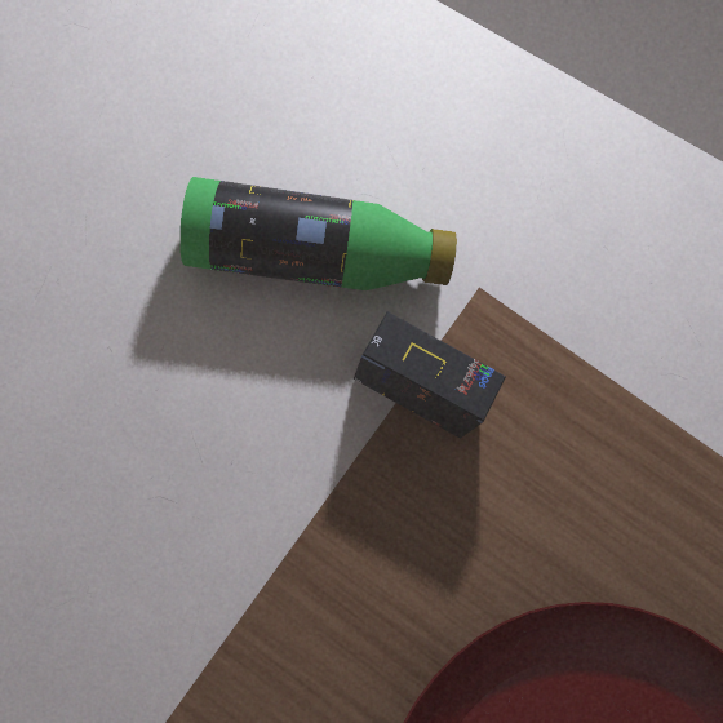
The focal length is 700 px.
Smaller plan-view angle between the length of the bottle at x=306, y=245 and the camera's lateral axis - 6°
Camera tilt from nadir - 17°
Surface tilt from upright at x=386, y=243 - 63°
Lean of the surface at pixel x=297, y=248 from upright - 50°
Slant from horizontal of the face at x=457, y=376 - 0°
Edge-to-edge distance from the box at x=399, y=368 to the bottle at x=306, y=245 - 2 cm
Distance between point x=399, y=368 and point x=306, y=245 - 8 cm
